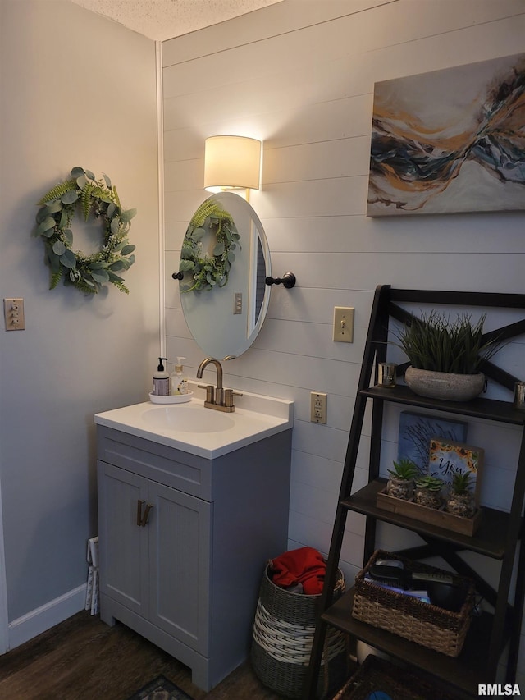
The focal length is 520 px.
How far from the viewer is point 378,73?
1.72 metres

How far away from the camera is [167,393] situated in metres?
2.27

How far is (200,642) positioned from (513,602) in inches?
40.0

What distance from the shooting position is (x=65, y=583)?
214cm

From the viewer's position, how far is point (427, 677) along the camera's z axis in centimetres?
161

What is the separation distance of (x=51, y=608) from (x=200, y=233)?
5.37ft

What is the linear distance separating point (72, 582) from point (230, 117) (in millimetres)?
2018

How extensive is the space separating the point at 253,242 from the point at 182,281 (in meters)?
0.43

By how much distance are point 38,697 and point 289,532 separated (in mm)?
1024

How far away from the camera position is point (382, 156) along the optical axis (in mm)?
1692

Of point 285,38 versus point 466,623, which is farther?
point 285,38

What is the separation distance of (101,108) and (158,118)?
308 millimetres

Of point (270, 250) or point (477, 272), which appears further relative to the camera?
point (270, 250)

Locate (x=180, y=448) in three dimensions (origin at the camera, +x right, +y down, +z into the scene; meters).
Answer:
(-0.28, 0.33, 1.75)

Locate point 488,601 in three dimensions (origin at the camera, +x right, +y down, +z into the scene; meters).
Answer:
(0.69, 0.77, 1.60)

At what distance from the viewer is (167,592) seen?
187 cm

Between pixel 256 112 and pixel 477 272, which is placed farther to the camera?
pixel 256 112

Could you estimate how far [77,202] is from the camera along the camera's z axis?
203 cm

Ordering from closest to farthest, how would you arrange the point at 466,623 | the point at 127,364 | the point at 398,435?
the point at 466,623 < the point at 398,435 < the point at 127,364

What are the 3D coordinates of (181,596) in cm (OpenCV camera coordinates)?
(-28, 86, 182)

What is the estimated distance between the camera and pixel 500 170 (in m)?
1.49

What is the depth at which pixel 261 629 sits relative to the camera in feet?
5.96

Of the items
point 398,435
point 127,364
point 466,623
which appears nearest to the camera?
point 466,623
